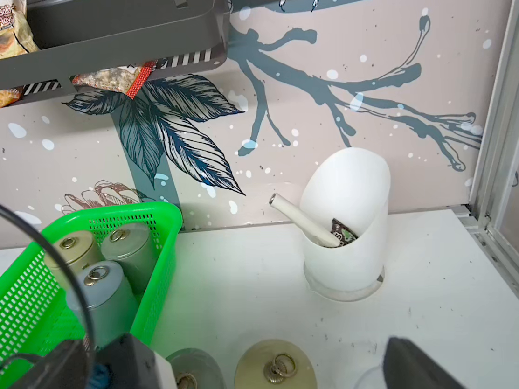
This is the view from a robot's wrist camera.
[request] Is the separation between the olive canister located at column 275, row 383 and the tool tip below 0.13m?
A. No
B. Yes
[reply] A. No
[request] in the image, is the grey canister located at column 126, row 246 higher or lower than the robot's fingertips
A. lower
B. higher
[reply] B. higher
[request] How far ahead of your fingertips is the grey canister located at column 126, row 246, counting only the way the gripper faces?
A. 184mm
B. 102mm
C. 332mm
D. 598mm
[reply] C. 332mm
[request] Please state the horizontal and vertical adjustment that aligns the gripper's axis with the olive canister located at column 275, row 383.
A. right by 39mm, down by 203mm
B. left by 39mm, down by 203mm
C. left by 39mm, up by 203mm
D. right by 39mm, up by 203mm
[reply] A. right by 39mm, down by 203mm
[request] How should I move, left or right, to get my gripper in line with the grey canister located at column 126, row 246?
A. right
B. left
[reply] B. left
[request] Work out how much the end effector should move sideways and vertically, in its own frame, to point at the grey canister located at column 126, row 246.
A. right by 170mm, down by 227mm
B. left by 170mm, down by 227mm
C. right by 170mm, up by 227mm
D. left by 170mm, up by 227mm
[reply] B. left by 170mm, down by 227mm
